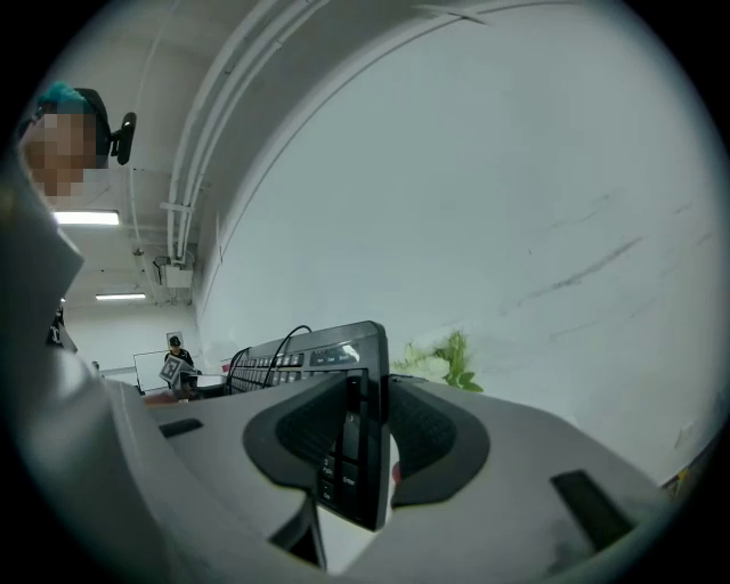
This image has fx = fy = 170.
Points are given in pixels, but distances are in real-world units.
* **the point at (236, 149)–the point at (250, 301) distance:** 193.9 centimetres
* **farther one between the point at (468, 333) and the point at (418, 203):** The point at (418, 203)
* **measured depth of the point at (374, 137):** 47.0 centimetres
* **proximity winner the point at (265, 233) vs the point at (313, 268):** The point at (313, 268)
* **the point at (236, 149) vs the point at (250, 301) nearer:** The point at (250, 301)
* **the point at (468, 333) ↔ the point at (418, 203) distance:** 34.1 centimetres
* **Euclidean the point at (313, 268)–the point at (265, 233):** 50.9 centimetres
